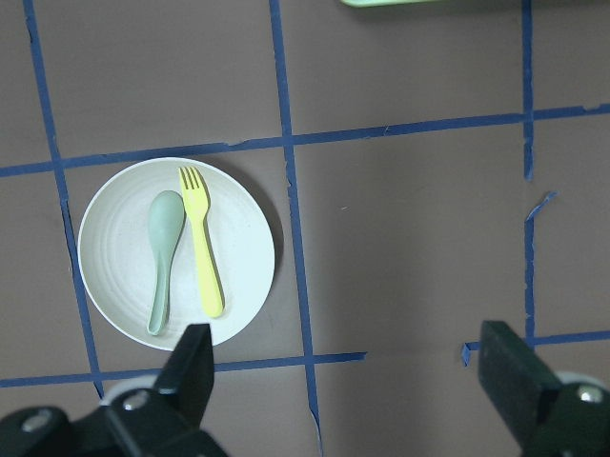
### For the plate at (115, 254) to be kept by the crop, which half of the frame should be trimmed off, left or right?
right

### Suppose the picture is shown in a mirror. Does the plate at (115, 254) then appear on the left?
no

